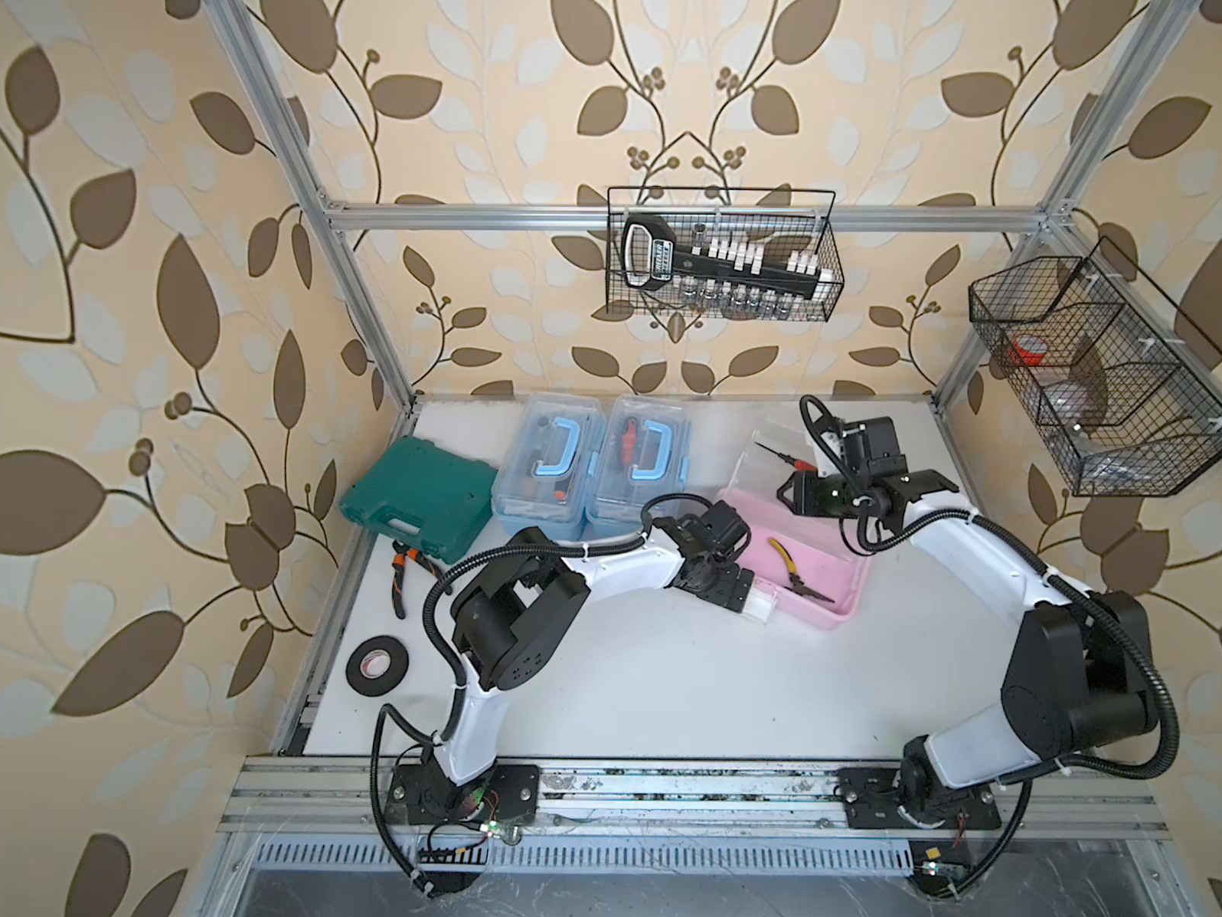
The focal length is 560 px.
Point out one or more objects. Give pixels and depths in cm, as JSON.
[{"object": "orange screwdriver far box", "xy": [628, 440], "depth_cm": 105.5}, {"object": "red tape roll", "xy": [1025, 349], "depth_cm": 82.1}, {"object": "green tool case", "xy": [438, 499], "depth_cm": 100.4}, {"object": "black socket set holder", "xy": [651, 260], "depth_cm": 88.0}, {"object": "black tape roll", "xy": [396, 673], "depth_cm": 85.0}]
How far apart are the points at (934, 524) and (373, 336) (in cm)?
103.4
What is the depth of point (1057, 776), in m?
0.783
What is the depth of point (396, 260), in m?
1.019
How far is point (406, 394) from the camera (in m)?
1.239
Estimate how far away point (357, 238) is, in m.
0.986
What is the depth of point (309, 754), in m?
0.793
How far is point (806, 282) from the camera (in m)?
0.835
